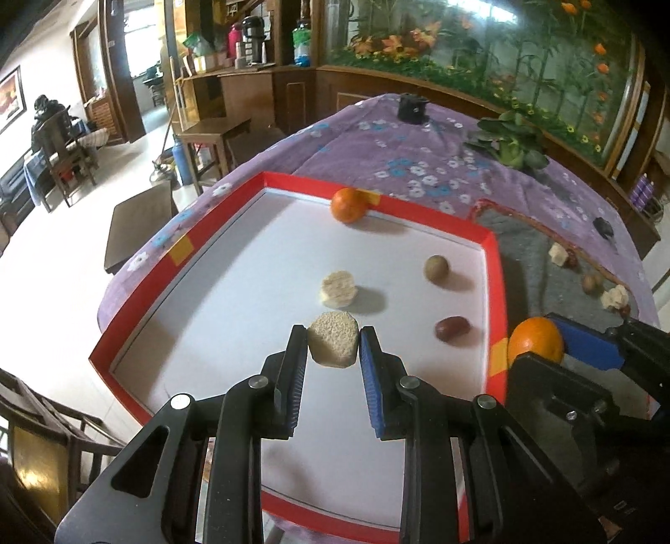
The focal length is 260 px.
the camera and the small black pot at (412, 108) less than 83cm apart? yes
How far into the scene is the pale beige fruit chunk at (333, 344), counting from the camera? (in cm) 11.5cm
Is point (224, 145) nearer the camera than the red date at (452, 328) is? no
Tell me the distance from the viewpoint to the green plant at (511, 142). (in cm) 35.9cm
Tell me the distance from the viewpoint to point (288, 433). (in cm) 6.6cm
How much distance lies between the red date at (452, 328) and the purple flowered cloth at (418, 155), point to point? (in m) 0.324m
